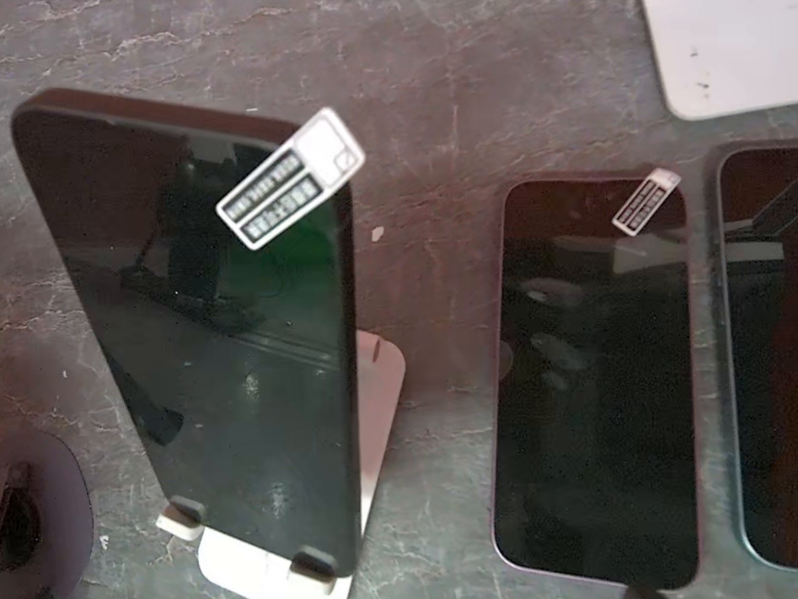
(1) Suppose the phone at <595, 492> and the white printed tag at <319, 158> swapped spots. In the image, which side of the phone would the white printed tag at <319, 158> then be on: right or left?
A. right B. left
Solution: A. right
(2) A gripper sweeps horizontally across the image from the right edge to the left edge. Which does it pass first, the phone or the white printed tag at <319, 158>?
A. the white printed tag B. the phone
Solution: B. the phone
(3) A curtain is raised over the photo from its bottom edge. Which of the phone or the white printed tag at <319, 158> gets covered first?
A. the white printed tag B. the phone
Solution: B. the phone
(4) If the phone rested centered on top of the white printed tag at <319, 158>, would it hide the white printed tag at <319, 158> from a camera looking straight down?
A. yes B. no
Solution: A. yes
